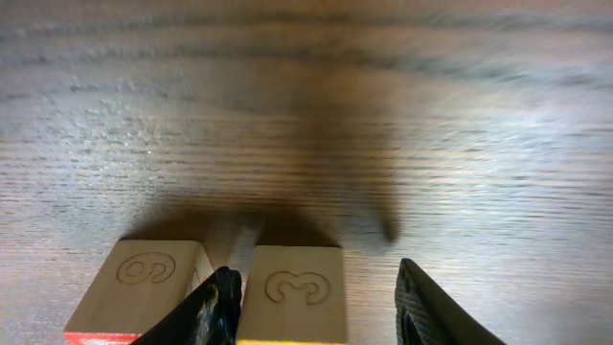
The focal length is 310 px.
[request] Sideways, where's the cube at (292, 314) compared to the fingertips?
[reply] 0.1 in left.
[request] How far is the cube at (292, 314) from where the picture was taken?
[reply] Approx. 3.3 in.
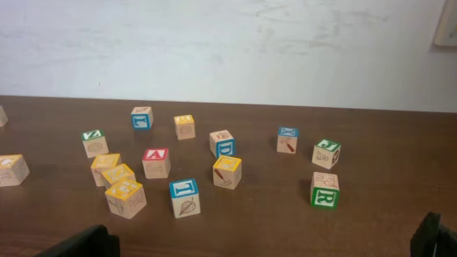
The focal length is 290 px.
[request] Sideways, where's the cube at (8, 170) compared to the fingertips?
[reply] 12.3 in left.
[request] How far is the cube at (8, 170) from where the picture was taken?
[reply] Approx. 14.2 in.
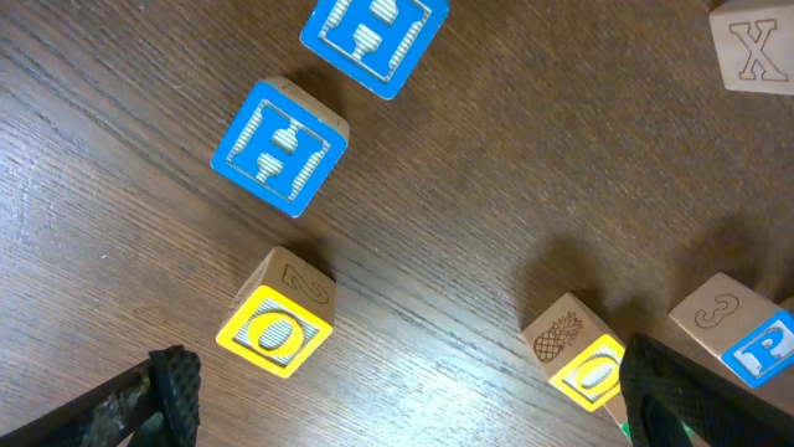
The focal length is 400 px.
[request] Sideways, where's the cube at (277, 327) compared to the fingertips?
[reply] 1.6 in left.
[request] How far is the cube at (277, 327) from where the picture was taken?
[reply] Approx. 5.5 in.
